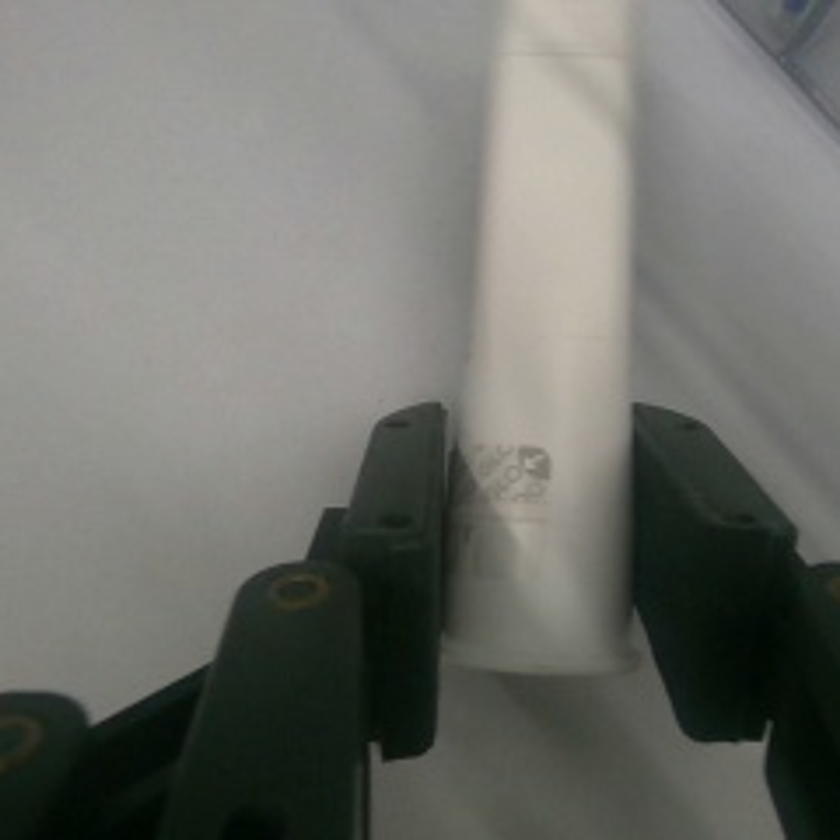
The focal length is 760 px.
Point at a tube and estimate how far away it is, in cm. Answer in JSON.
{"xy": [547, 400], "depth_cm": 7.9}
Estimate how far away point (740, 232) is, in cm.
11.9
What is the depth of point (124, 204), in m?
0.118
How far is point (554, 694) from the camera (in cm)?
11.0
